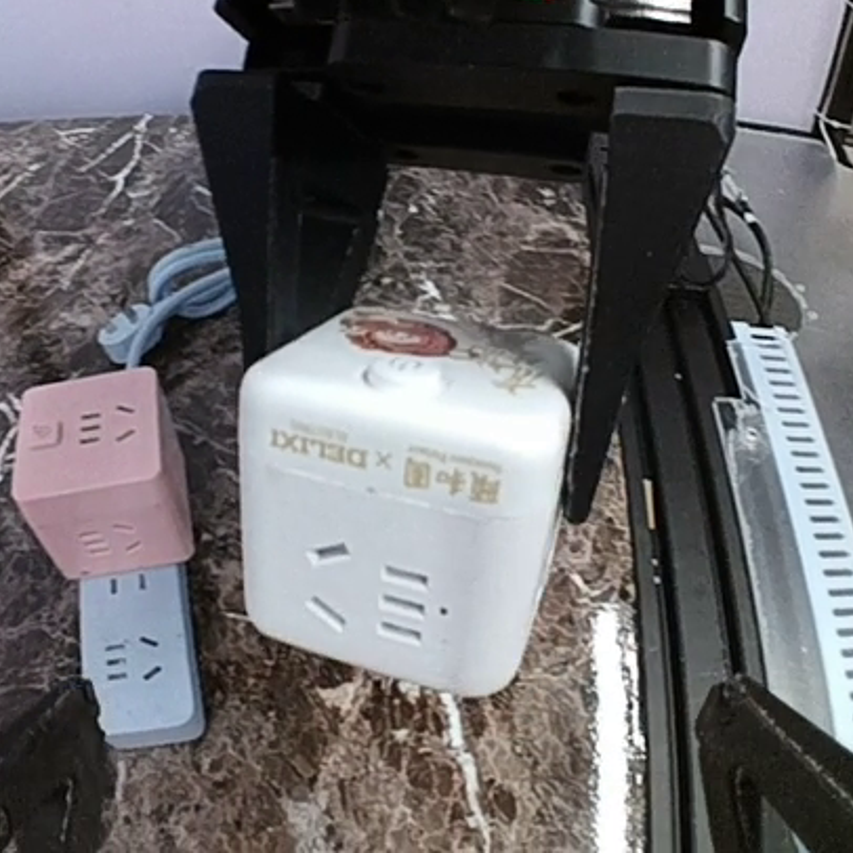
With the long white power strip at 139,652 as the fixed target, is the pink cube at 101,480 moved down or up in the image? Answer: Down.
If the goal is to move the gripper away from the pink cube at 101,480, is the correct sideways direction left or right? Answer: Right.
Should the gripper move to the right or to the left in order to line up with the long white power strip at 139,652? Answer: Left.
